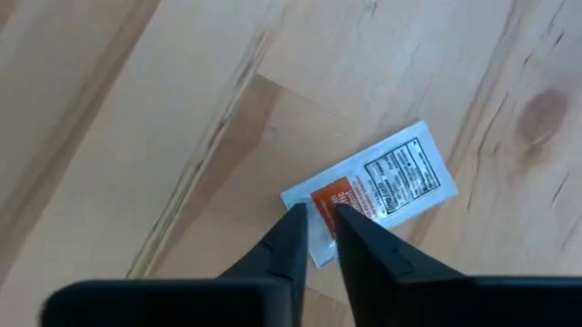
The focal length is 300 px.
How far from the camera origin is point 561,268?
120mm

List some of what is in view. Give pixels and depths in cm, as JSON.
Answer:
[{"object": "table", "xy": [136, 109], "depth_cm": 11.0}]

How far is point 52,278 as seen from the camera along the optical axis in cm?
10.8

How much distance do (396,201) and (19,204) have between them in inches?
5.58

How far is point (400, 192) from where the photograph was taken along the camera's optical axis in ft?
0.376

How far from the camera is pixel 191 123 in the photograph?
0.111 m

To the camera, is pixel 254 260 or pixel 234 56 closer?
pixel 254 260

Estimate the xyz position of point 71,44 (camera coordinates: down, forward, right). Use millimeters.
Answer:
(-45, 109, -84)

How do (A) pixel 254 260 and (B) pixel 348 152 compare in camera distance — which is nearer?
(A) pixel 254 260

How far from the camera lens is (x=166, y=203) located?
111 mm

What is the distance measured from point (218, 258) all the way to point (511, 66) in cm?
14.0

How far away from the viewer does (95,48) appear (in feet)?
0.360

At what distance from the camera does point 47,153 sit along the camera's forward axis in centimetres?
10.8

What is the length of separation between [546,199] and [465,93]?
0.055m

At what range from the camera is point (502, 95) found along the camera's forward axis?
0.388 feet

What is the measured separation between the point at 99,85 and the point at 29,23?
3.4 cm

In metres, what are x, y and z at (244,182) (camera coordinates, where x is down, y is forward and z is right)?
(0.007, 0.112, -0.019)
